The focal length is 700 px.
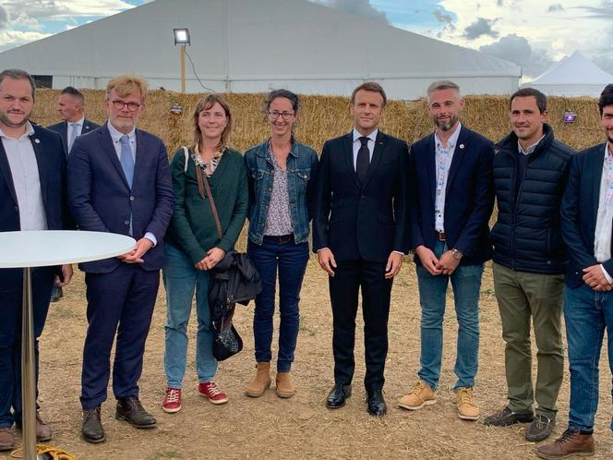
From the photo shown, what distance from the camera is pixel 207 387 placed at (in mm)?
4501

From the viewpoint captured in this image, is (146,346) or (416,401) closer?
(416,401)

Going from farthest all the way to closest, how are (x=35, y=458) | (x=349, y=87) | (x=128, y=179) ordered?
(x=349, y=87), (x=128, y=179), (x=35, y=458)

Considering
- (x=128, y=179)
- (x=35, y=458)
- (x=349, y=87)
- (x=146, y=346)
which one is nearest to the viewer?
(x=35, y=458)

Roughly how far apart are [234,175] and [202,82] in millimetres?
13646

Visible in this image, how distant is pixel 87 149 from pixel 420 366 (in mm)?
2698

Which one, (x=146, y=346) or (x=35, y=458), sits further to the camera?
(x=146, y=346)

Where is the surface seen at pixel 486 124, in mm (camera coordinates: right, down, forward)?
(2357, -1380, 9073)

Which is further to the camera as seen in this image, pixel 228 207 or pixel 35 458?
pixel 228 207

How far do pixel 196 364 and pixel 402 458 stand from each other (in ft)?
5.53

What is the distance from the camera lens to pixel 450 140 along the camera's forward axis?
415 centimetres

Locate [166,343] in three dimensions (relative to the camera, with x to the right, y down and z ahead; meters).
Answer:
(-0.87, 0.71, 4.34)

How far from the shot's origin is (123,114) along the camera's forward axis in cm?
386

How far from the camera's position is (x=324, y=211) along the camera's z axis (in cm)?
429

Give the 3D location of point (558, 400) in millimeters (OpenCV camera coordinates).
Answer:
(1668, 1129, 4606)

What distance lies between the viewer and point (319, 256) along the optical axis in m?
4.32

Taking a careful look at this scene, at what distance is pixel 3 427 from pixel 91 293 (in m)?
0.87

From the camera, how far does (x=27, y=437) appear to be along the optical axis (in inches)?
126

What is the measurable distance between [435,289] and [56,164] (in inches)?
91.1

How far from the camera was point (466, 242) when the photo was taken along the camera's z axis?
404 centimetres

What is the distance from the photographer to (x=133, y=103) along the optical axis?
3879 mm

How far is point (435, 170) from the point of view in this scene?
4.17 metres

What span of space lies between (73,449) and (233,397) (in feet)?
3.72
